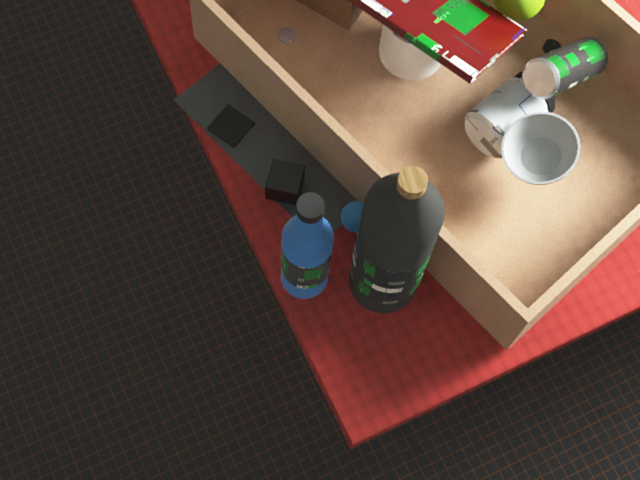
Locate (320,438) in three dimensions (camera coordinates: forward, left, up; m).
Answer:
(1.971, -0.001, -0.362)

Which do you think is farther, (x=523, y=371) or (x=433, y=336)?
(x=523, y=371)

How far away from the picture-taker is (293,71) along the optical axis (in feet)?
4.840

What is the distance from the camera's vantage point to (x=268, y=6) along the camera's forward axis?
1.511 metres

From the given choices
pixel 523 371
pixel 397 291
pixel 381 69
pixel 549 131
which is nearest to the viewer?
pixel 397 291

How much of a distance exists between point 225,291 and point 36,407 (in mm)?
406

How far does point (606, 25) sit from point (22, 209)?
119.6 centimetres

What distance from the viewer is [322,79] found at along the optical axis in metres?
1.473

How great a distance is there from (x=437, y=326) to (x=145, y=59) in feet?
3.697

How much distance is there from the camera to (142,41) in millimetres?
2254

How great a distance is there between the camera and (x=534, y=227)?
4.617 feet

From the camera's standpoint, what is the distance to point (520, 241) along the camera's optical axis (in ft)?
4.591

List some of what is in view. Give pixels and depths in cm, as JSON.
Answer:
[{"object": "block", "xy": [284, 182], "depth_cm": 137.3}, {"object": "ball", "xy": [352, 216], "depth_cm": 136.2}]

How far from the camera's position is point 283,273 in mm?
1322

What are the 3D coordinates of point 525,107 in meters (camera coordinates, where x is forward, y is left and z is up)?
(1.388, -0.264, 0.170)

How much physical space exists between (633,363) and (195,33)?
108.4 centimetres

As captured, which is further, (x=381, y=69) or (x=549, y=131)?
(x=381, y=69)

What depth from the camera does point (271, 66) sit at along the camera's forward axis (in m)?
1.343
